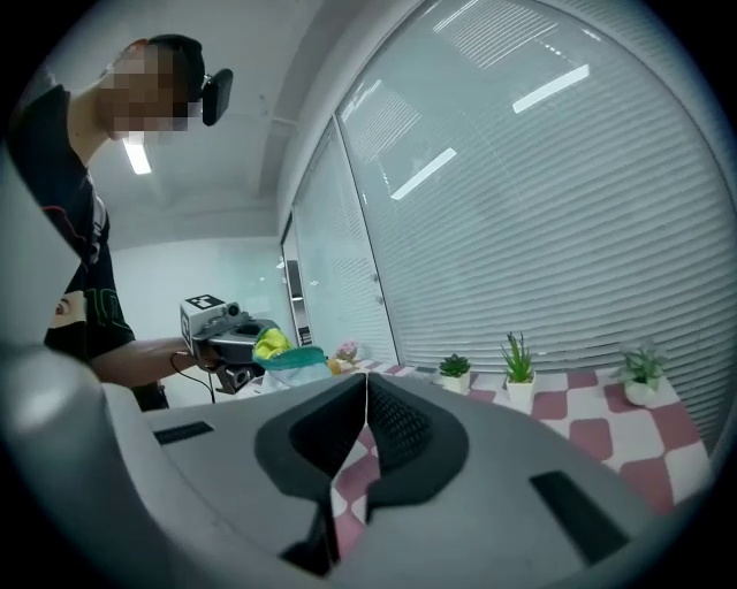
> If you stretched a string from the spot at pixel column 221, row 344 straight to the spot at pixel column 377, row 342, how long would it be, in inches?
27
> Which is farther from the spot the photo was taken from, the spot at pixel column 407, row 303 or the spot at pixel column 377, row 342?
spot at pixel column 377, row 342
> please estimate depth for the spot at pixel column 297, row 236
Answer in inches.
64
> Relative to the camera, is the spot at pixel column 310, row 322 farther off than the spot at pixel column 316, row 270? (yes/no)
yes
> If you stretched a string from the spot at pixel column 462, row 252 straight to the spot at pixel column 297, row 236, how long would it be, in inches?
63
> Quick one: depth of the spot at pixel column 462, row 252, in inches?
17
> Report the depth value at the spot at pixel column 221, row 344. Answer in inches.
7
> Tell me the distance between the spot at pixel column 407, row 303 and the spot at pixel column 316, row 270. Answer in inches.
35
